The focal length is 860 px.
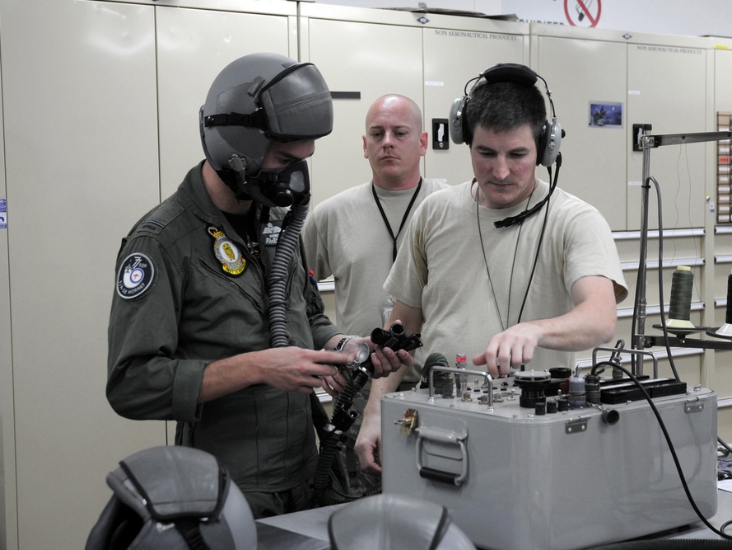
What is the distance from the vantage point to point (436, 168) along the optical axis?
11.9ft

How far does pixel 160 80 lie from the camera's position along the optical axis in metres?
3.10

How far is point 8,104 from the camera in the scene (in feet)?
9.39

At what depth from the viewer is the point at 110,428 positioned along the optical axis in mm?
3065

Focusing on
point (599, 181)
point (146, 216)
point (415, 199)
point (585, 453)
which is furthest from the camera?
point (599, 181)

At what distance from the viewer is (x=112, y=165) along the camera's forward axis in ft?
9.96

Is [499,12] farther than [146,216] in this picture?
Yes

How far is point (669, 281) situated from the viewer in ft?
13.8

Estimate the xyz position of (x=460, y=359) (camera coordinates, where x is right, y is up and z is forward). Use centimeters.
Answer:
(15, -14, 140)

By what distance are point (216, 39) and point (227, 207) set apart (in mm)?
1727

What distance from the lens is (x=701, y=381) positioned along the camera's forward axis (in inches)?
170

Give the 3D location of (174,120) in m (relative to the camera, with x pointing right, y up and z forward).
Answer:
(-0.70, 0.56, 3.13)

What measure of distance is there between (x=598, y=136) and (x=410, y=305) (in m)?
2.45

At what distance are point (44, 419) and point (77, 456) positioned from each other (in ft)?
0.58

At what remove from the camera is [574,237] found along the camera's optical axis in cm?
166

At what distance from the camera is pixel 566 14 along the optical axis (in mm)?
4679

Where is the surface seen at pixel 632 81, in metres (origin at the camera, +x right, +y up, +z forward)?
(1.27, 0.92, 4.08)

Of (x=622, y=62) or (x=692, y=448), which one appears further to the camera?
(x=622, y=62)

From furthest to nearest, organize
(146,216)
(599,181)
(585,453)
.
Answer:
1. (599,181)
2. (146,216)
3. (585,453)

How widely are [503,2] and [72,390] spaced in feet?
9.69

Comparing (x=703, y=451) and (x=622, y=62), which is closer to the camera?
(x=703, y=451)

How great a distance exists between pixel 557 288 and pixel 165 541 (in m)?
1.05

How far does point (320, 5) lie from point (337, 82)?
302mm
